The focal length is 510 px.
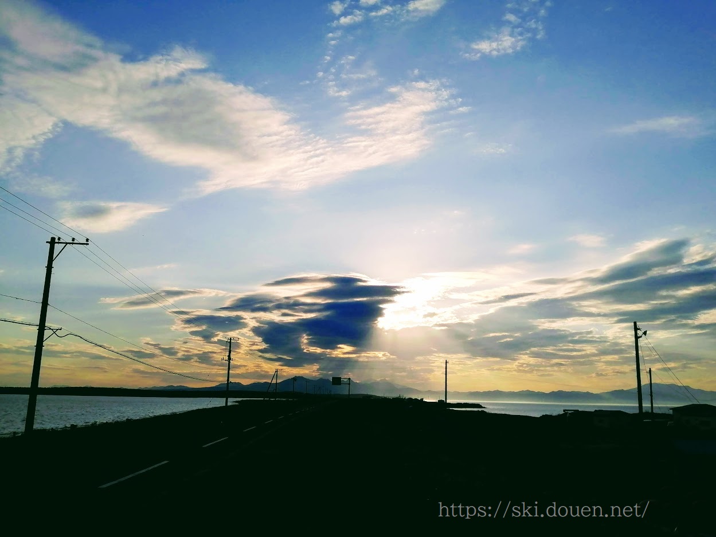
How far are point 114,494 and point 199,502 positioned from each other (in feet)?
6.55

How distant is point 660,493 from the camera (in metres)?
12.8

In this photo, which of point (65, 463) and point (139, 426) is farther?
point (139, 426)

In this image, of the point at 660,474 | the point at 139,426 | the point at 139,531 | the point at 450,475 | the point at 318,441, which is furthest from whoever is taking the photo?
the point at 139,426

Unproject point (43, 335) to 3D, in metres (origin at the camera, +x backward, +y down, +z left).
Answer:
(-34.41, 4.50, 21.14)

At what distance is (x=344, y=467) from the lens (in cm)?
1580

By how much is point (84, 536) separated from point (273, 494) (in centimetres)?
427

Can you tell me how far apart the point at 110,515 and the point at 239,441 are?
570 inches

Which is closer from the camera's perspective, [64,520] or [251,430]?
[64,520]

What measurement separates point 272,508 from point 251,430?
20.5 m

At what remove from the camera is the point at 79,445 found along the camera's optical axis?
20.8 m

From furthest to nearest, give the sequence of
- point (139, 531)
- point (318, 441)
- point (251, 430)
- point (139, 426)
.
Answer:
point (139, 426)
point (251, 430)
point (318, 441)
point (139, 531)

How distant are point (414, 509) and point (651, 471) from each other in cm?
1202

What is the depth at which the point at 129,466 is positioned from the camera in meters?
14.5

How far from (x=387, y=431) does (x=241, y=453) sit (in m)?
15.0

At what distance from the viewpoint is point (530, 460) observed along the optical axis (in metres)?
19.5

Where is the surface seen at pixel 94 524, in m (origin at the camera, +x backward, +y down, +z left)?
(-8.23, 4.11, 4.23)

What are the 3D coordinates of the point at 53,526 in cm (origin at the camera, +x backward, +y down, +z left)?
(-807, 406, 480)

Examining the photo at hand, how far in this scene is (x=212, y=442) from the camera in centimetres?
2158

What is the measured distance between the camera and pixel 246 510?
948 cm

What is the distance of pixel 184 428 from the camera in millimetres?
31422

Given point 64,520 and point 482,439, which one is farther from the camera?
point 482,439

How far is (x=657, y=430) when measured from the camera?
154ft
